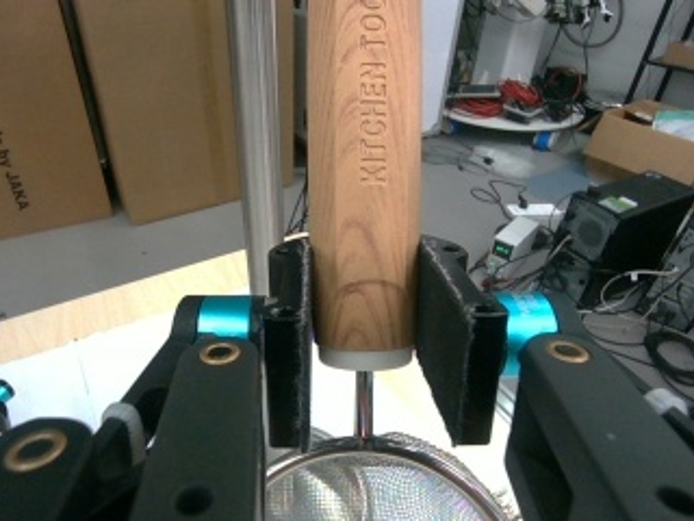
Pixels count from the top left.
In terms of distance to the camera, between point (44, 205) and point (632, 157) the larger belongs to point (632, 157).
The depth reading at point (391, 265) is 10 cm.
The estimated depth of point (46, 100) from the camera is 150 cm.
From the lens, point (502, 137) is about 284 cm away.
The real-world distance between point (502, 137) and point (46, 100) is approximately 234 cm.
